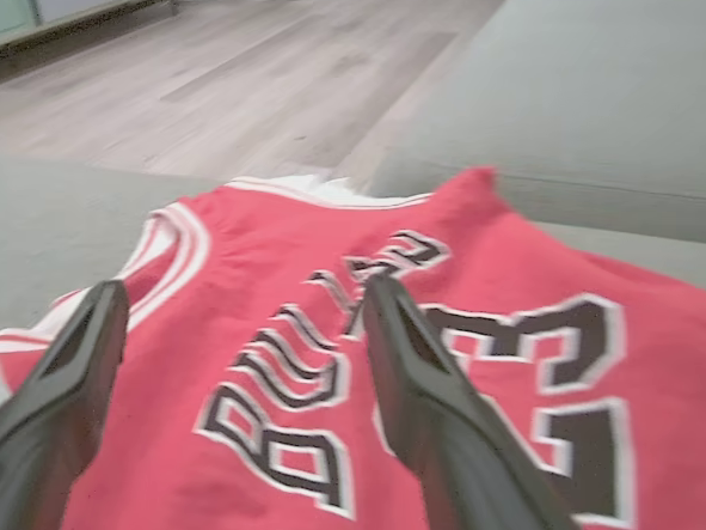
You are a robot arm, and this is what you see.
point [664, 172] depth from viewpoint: 50.1 cm
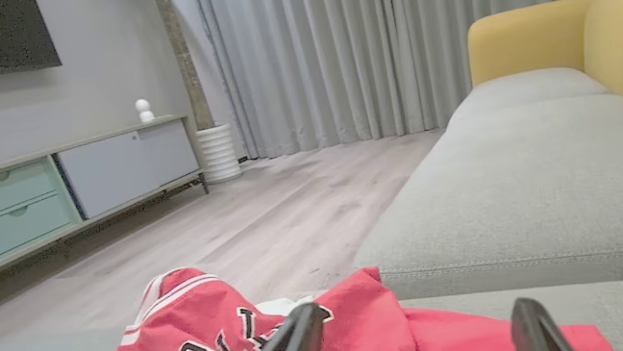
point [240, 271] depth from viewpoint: 167.6 cm
